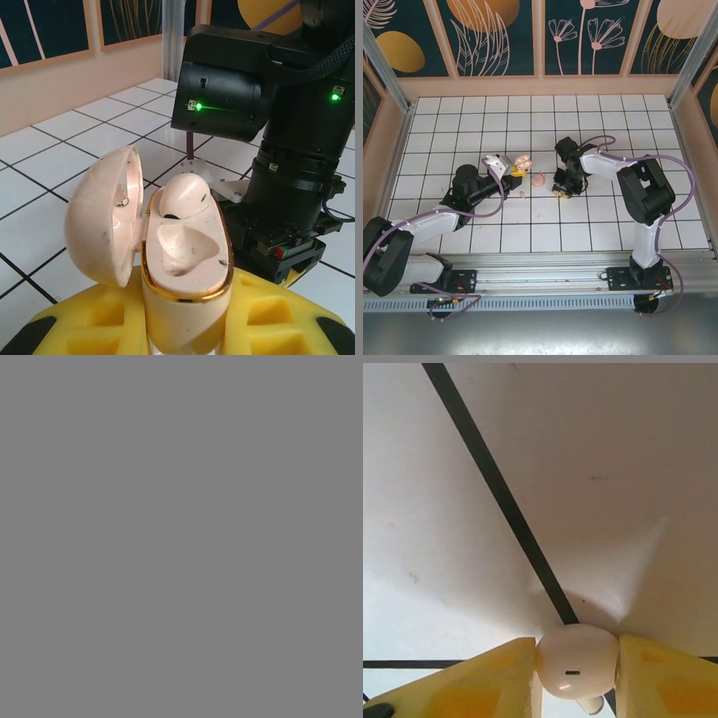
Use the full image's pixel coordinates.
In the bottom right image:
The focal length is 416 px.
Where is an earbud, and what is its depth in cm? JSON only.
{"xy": [576, 661], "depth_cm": 8.7}
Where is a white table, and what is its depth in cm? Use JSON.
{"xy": [705, 408], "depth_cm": 5.8}
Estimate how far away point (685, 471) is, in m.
0.064
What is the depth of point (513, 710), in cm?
6.2
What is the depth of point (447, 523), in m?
0.086
